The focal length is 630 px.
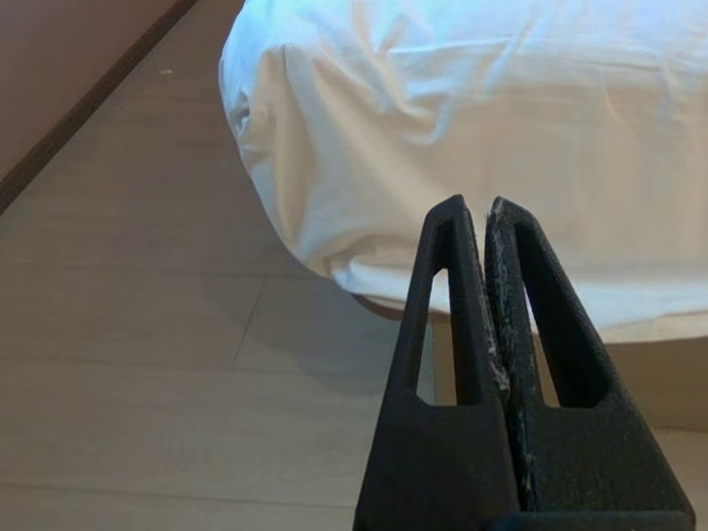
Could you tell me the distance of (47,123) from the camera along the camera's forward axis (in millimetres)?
1420

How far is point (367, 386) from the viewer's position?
905mm

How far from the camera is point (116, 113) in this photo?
5.079 feet

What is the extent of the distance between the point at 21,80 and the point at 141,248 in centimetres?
46.7

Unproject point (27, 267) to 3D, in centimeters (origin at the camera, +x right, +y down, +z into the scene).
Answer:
(-55.6, 0.2, 117.7)

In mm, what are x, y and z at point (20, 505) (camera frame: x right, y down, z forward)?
(-402, 293, 844)

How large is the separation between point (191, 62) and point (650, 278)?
1.463 metres

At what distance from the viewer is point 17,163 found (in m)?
1.339

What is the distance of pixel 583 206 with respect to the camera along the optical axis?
20.42 inches

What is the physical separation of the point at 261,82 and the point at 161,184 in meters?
0.857

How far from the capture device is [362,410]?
0.877 metres

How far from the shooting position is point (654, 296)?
537mm

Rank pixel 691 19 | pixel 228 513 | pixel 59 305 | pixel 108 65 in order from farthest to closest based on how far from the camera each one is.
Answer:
pixel 108 65
pixel 59 305
pixel 228 513
pixel 691 19

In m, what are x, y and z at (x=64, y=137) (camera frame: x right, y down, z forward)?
(-0.624, -0.282, 1.468)

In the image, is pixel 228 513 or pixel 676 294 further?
pixel 228 513

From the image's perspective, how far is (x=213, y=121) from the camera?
1483 mm

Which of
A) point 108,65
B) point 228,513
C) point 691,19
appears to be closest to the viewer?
point 691,19

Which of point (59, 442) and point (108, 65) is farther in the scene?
point (108, 65)

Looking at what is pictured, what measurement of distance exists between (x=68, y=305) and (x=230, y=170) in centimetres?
40.9

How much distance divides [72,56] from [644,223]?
53.98 inches

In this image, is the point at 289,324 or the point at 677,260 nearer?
the point at 677,260

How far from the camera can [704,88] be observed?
43.3 centimetres

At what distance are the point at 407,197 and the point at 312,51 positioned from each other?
14.2 centimetres
